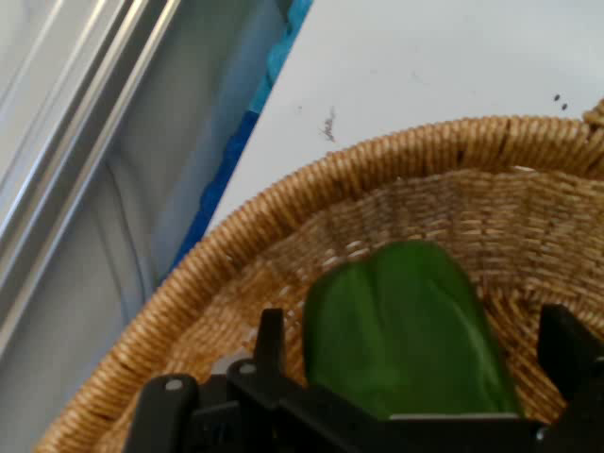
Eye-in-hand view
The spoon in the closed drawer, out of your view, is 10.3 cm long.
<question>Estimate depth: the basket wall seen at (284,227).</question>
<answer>205 millimetres or so.</answer>
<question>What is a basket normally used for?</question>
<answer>It's normally used for holding or carrying things.</answer>
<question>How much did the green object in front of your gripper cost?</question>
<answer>I can't tell its price from the photo.</answer>
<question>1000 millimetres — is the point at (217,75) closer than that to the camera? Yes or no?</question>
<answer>yes</answer>
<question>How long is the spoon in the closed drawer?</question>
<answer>The spoon is 10.3 cm long.</answer>
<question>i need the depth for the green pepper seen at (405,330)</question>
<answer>The depth is 178 millimetres.</answer>
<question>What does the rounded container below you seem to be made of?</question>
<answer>Woven wicker or similar fibre</answer>
